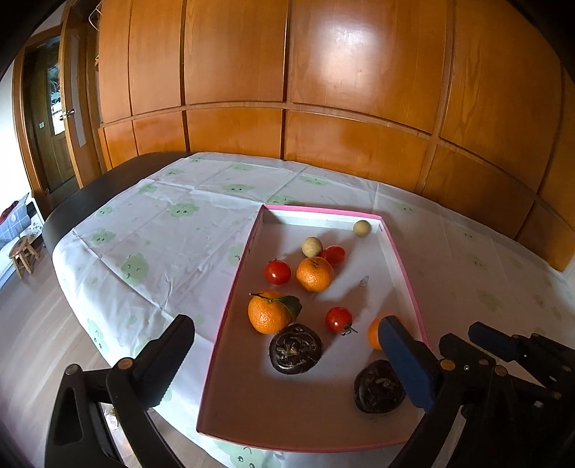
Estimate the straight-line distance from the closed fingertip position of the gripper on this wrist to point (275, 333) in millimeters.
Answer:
70

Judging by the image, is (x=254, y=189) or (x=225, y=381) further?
(x=254, y=189)

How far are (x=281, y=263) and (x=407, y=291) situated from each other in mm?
144

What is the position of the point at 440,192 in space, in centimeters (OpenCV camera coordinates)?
(40.0, -15.0, 45.3)

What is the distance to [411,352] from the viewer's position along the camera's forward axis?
7.1 centimetres

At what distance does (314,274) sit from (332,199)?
23.1cm

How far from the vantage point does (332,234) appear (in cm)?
32.3

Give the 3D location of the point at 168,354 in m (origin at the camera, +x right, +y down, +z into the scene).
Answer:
(-0.048, 0.043, 0.075)

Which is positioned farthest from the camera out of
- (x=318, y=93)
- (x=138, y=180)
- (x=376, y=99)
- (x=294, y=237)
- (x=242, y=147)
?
(x=242, y=147)

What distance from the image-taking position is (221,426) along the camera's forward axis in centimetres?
13.0

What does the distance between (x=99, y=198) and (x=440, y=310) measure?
0.761 metres

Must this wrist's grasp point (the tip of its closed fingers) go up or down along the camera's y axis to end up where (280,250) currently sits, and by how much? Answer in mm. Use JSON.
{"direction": "up", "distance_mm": 36}

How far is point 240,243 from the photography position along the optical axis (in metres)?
0.304

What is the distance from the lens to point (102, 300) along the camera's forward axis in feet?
0.690

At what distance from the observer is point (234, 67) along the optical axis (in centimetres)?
44.8

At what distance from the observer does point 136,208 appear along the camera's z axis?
37.8cm

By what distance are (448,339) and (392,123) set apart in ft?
1.601

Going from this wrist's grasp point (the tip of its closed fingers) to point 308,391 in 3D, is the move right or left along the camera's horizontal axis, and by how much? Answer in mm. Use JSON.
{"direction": "right", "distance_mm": 19}

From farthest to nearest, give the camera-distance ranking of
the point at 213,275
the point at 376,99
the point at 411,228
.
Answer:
the point at 376,99, the point at 411,228, the point at 213,275

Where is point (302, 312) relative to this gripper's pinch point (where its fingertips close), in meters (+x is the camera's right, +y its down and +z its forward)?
(0.018, 0.028, 0.090)

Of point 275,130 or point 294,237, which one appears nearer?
point 294,237

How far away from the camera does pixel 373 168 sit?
0.502 meters

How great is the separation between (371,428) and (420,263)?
0.245 metres

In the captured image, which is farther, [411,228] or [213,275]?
[411,228]

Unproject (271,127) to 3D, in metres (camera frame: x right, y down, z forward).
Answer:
(-0.040, -0.338, 0.540)

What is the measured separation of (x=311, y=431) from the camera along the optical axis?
13.2 centimetres

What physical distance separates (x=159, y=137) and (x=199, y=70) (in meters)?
0.344
